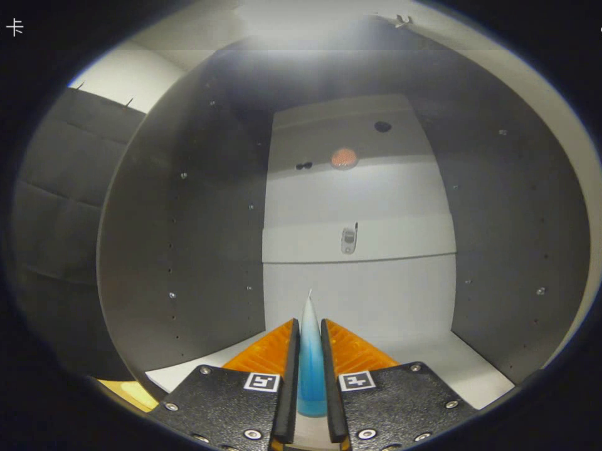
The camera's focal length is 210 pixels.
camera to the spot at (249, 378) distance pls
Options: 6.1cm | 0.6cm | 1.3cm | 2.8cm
6.1cm
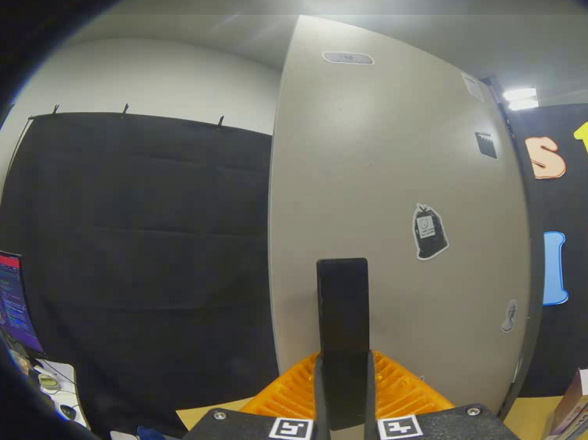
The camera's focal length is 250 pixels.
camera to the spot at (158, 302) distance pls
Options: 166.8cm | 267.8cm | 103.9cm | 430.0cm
103.9cm
